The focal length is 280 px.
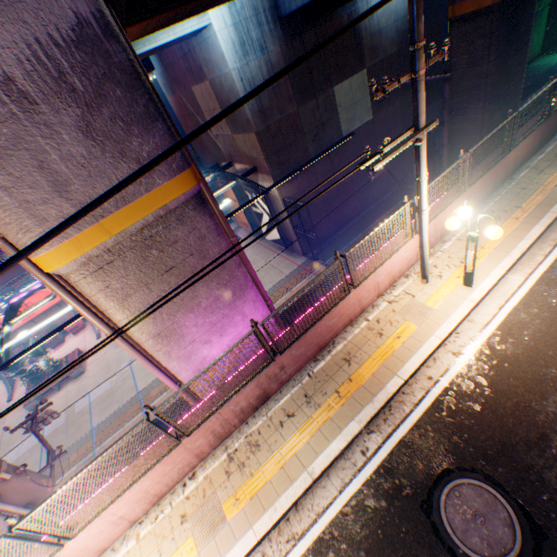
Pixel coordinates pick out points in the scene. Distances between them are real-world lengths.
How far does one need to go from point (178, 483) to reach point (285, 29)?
19.5 m

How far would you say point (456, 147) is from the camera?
469 inches

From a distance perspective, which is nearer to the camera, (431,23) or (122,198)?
(122,198)

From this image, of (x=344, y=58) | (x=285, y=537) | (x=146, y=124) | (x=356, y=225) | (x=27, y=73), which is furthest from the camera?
(x=356, y=225)

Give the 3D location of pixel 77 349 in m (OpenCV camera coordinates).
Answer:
(-15.48, 5.47, 21.48)

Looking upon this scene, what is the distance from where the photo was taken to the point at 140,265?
561 cm

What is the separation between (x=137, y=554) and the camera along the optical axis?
18.1 ft

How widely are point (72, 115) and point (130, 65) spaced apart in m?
1.21

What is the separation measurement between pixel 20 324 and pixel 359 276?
27792 millimetres

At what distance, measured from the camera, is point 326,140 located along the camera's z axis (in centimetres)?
1842

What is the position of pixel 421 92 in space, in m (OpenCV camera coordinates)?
(2.52, -3.27, 4.89)

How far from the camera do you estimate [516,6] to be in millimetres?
9180

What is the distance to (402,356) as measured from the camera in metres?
6.54

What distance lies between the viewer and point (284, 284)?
19.5m

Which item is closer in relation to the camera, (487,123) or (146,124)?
(146,124)

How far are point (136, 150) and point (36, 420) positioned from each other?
995cm

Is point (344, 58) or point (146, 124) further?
point (344, 58)

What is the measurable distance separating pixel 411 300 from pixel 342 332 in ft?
6.78

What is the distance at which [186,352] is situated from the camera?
702cm

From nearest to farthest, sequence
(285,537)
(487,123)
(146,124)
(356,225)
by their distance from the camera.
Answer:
(146,124) < (285,537) < (487,123) < (356,225)

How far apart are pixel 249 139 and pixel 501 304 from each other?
587 inches

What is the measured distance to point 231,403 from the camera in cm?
618

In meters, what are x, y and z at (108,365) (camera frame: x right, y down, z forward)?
(-12.09, 6.16, 19.80)
